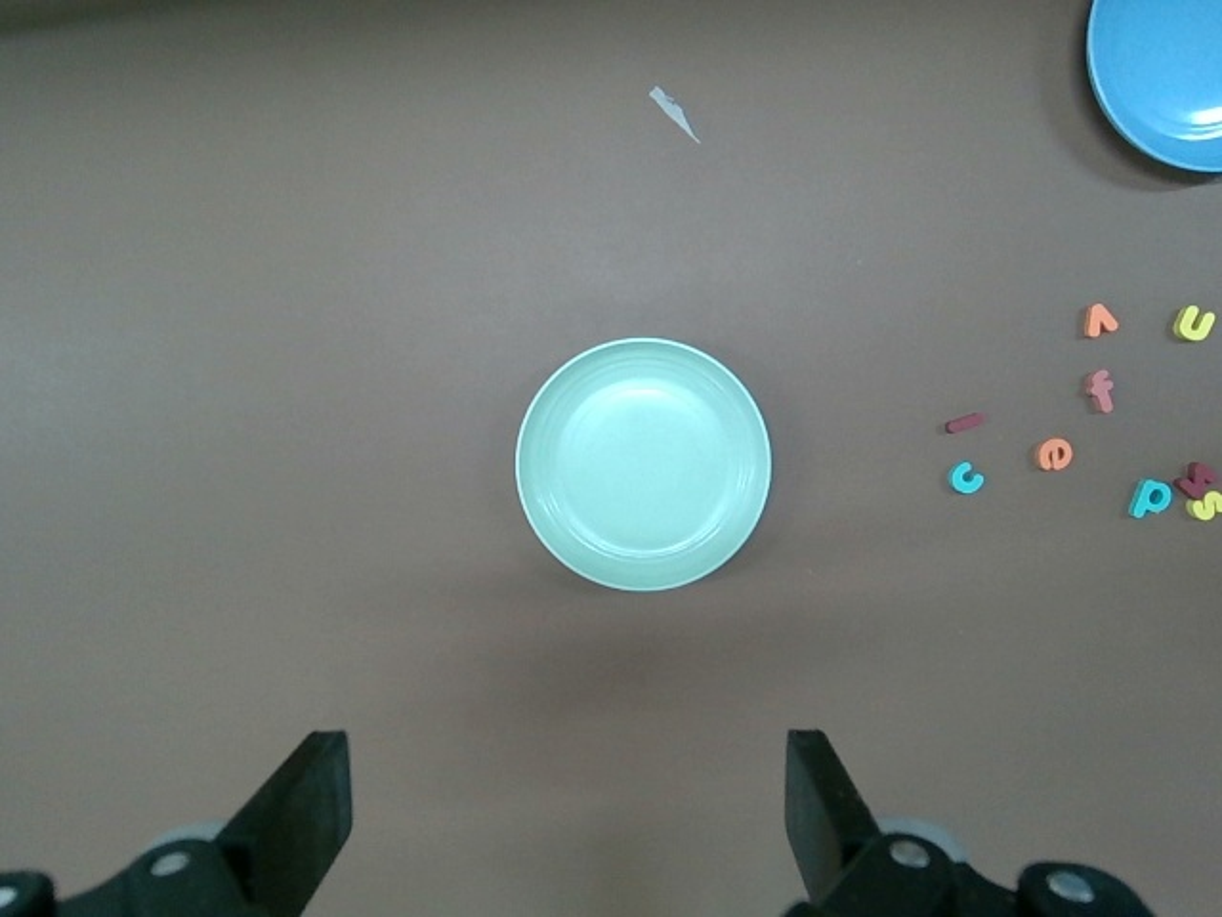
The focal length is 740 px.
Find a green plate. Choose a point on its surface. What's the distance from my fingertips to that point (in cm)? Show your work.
Where the fingertips would meet: at (570, 746), depth ≈ 16.4 cm
Green plate: at (642, 440), depth ≈ 59.0 cm
Ahead = object depth - fingertip depth = 59.0 - 16.4 = 42.6 cm
Right of the fingertips ≈ 3.1 cm
Down from the fingertips ≈ -8.3 cm
Total distance = √(ahead² + right² + down²) = √(42.6² + 3.1² + (-8.3)²) = 43.5 cm
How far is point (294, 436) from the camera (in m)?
0.605
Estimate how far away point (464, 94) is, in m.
0.574
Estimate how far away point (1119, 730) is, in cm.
60.6
